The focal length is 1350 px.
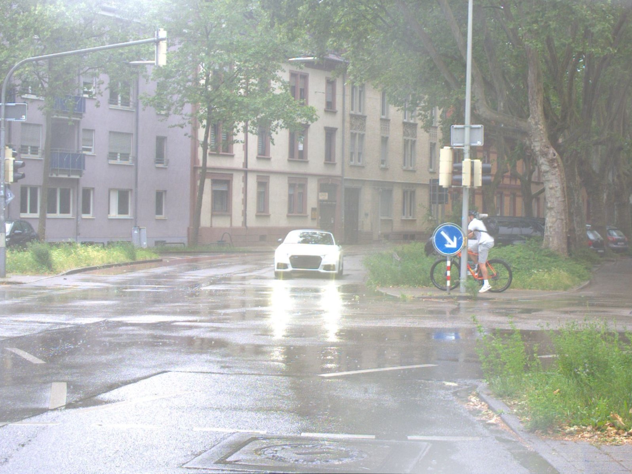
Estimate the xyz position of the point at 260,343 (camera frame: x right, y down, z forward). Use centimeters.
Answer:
(-64, 121, 1546)

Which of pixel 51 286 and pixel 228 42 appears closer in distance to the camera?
pixel 51 286

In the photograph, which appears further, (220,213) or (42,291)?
(220,213)

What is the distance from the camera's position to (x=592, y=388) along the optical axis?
10.5m

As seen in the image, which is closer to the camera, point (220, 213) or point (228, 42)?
point (228, 42)

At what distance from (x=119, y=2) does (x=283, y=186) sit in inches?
1027

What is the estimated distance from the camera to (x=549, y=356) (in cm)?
1178

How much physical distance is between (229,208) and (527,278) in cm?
4385

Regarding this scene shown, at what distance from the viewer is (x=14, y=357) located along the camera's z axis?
2977 cm

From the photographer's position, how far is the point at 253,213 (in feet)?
252

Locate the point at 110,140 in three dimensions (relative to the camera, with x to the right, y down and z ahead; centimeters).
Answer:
(-1007, -470, 6612)

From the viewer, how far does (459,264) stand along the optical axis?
91.0ft

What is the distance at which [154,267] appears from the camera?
47146 millimetres

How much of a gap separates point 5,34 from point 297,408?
45.7 meters

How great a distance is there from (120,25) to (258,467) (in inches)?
1931

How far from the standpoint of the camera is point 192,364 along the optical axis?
1269cm

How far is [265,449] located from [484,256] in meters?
22.6

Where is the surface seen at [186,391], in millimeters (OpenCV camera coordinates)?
(-1071, 1269, 11158)

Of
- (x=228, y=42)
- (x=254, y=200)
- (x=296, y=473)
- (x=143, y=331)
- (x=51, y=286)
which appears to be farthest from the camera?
(x=254, y=200)

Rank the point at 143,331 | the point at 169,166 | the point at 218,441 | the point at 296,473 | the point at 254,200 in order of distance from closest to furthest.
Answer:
the point at 296,473 → the point at 218,441 → the point at 143,331 → the point at 169,166 → the point at 254,200

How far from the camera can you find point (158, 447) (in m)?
8.64

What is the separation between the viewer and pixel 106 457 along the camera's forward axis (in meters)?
8.20

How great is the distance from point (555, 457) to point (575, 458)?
17 centimetres
